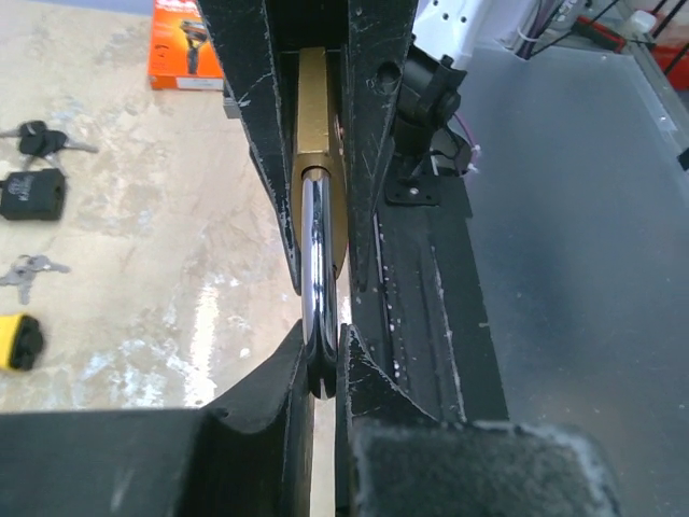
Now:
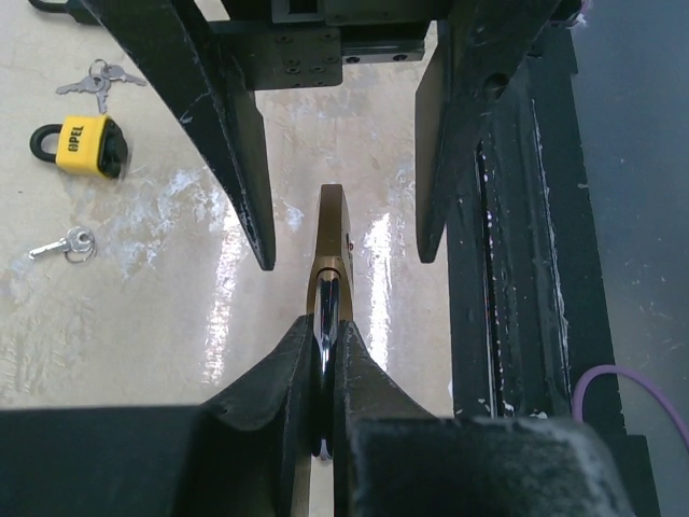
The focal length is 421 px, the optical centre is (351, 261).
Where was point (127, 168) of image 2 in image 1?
[43, 356]
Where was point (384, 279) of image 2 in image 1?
hidden
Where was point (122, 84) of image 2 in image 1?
[45, 273]
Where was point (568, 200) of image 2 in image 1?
[471, 341]
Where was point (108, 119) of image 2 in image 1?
[24, 315]
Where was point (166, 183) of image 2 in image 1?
[81, 368]
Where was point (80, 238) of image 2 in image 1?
out of view
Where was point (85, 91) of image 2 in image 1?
[9, 284]
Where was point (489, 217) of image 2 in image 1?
[396, 366]
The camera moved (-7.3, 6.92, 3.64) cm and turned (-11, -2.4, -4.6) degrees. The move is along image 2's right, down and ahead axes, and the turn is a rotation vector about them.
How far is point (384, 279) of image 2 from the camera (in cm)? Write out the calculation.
In image 1: hidden, so can't triangulate
Estimated depth ≈ 36.3 cm
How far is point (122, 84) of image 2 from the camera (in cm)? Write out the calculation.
In image 1: (45, 273)
Lens distortion: small
With the camera's turn undone = (45, 273) rotated by (11, 2.4, 4.6) degrees = (69, 169)
Parallax in y = 169 - 84 = 85 px
Pixels from centre = 169 - 261 = -92 px
Depth = (focal length · move down - pixels from centre · move ahead) / parallax = (421 · 6.92 - (-92) · 3.64) / 85 = (2913.32 - (-334.88)) / 85 = 3248.2 / 85 = 38.2 cm
